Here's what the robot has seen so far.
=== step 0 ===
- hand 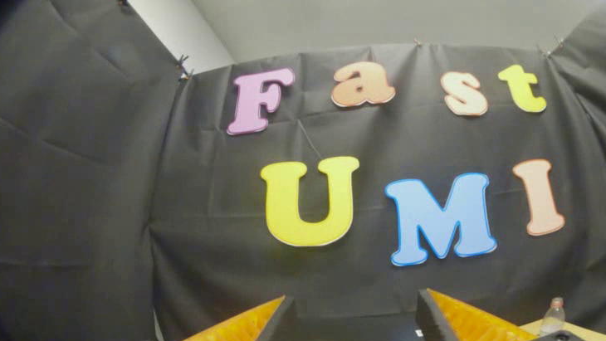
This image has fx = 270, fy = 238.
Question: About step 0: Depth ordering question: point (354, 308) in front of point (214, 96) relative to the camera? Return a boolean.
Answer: True

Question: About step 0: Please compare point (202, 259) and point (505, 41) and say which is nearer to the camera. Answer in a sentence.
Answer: Checking point (202, 259) against point (505, 41), the one with less depth is point (202, 259).

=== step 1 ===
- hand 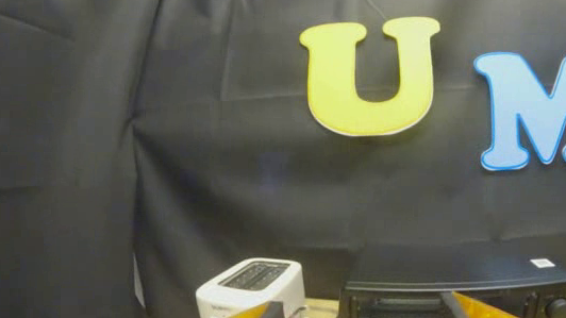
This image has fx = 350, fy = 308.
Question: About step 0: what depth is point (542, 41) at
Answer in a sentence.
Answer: From where the picture was taken, point (542, 41) is about 1.66 metres away.

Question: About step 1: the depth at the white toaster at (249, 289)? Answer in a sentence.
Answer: Looking through the camera, the white toaster at (249, 289) is about 0.52 metres away.

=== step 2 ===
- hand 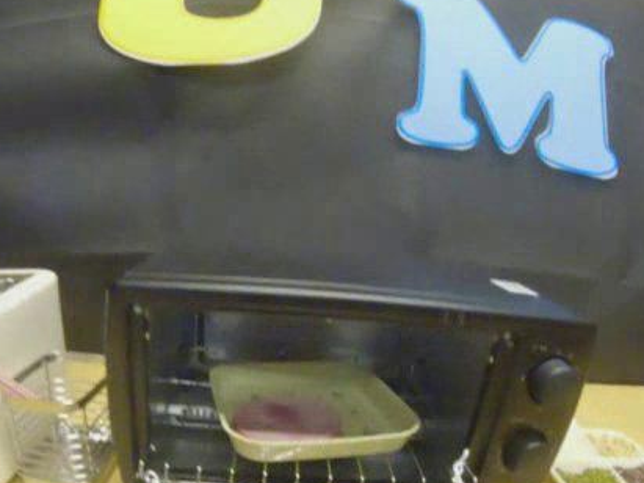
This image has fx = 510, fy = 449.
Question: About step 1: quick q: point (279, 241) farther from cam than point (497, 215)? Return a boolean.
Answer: True

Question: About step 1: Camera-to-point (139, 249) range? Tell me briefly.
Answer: Point (139, 249) has a depth from the camera of 1.00 metres.

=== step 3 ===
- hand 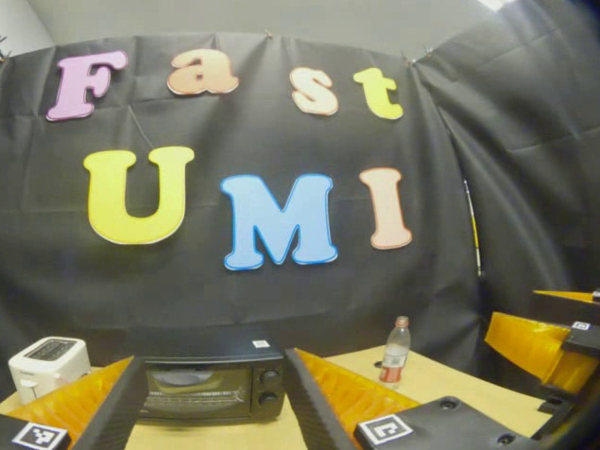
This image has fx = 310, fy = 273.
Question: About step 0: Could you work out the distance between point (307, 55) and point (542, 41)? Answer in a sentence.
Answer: The segment joining point (307, 55) and point (542, 41) has a length of 2.75 metres.

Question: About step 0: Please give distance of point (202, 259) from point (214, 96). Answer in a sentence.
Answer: Measured point to point, point (202, 259) and point (214, 96) are 0.88 metres apart.

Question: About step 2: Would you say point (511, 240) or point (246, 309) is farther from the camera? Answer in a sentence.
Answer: Of point (511, 240) and point (246, 309), the one with the larger depth is point (511, 240).

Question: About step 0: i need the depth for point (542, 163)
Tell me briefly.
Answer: Point (542, 163) has a depth from the camera of 0.69 metres.

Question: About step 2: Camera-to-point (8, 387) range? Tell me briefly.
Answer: In camera coordinates, point (8, 387) has a depth of 0.31 metres.

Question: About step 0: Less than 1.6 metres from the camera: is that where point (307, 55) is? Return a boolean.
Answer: True

